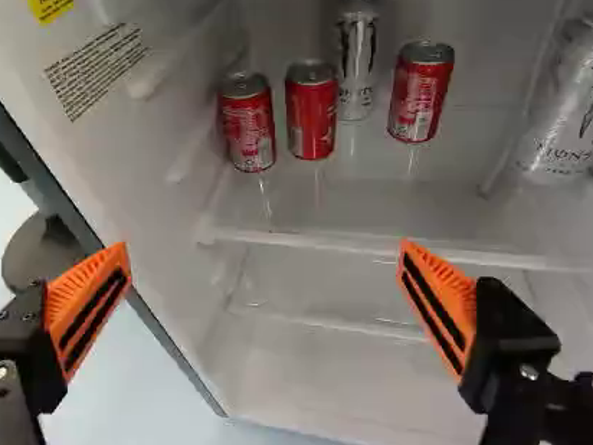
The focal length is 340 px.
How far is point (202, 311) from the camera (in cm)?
39.1
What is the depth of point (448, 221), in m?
0.52
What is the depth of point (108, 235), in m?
0.24
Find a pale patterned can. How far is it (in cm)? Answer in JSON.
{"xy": [243, 97], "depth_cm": 34.5}
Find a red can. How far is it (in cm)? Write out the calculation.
Location: (311, 85)
Edge pixels: (311, 59), (311, 159)
Size in pixels = 159 − 59 = 100 px
Physical size ≈ 11.1 cm
Distance = focal length × physical size ÷ size in pixels = 340 × 11.1 ÷ 100 = 37.7 cm
